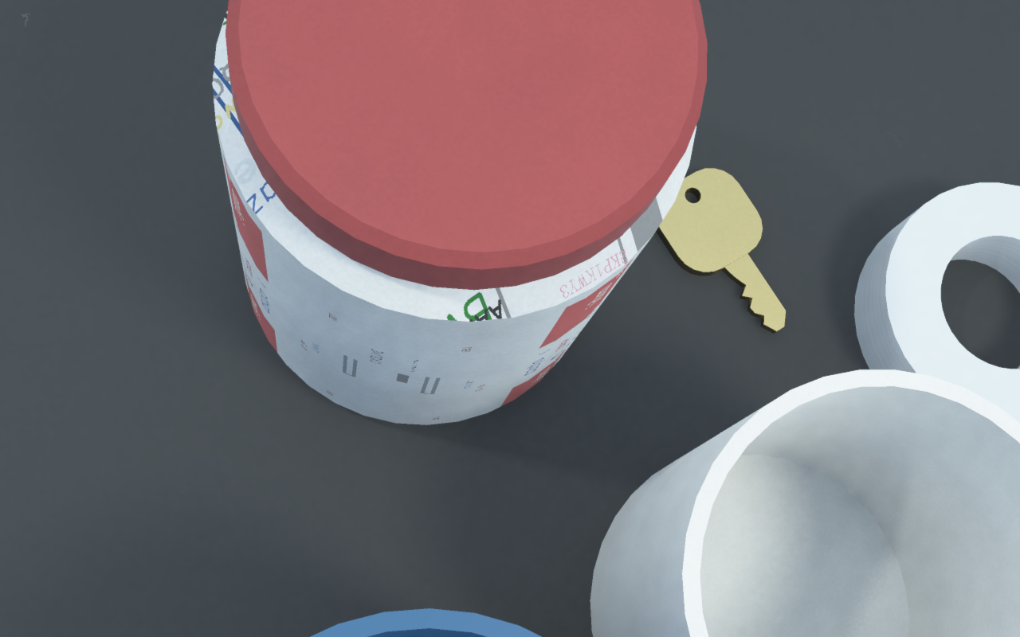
Operator: Can you tell how far the key @ [720, 239] is from the camera in centimetres? Answer in JSON.
Robot: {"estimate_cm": 32.7}
Operator: So how far is the jar @ [447, 181] from the key @ [720, 239] in centimetres? Answer in JSON.
Robot: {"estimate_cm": 14.0}
Operator: what is distance of the jar @ [447, 181] to the camera
(in centimetres) Answer in JSON.
Robot: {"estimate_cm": 20.0}
Operator: Which one is farther, camera-wise: the spot at pixel [919, 474] or the spot at pixel [806, 373]? Answer in JSON.
Robot: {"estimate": "spot at pixel [806, 373]"}
Operator: What is the direct line distance between the spot at pixel [351, 387] and the spot at pixel [43, 590] in centimetres? Answer in JSON.
Robot: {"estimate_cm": 8.0}
Operator: Estimate depth: the spot at pixel [100, 388]. (in centimetres) Answer in JSON.
Robot: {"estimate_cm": 30.2}
Operator: Can you tell me which is farther away, the spot at pixel [880, 91] or the spot at pixel [351, 387]? Answer in JSON.
Robot: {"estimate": "spot at pixel [880, 91]"}
